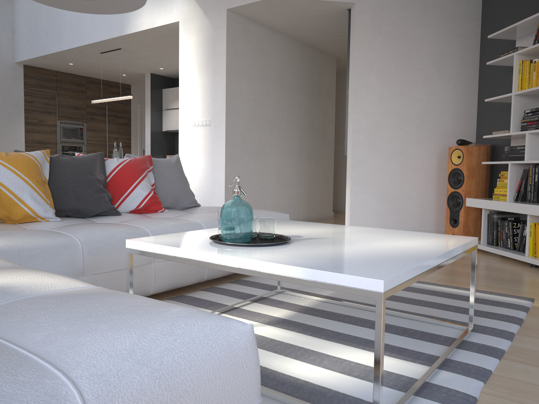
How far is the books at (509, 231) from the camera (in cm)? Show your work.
Edges: (510, 217), (510, 249)
True size ≈ 28.9 cm
Apparent size = 249 - 217 = 32 px
Focal length ≈ 470 px
Depth = focal length × true size / apparent size = 470 × 28.9 / 32 = 424.5 cm
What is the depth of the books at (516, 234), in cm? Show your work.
Edges: (516, 218), (511, 249)
True size ≈ 27.9 cm
Apparent size = √((516 - 511)² + (249 - 218)²) = 31 px
Depth = focal length × true size / apparent size = 470 × 27.9 / 31 = 423.0 cm
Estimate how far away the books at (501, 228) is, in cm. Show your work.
Edges: (503, 211), (503, 247)
True size ≈ 33.2 cm
Apparent size = 247 - 211 = 36 px
Depth = focal length × true size / apparent size = 470 × 33.2 / 36 = 433.4 cm
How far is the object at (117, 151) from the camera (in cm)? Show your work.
Edges: (120, 142), (120, 158)
True size ≈ 23.7 cm
Apparent size = 158 - 142 = 16 px
Depth = focal length × true size / apparent size = 470 × 23.7 / 16 = 696.2 cm
